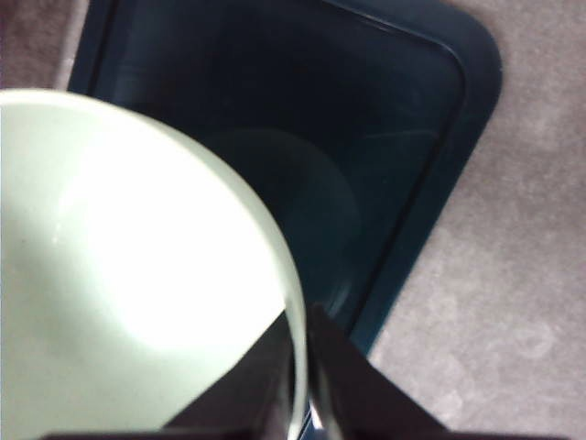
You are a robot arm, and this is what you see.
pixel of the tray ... [366, 119]
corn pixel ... Corn not found.
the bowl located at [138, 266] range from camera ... 154mm.
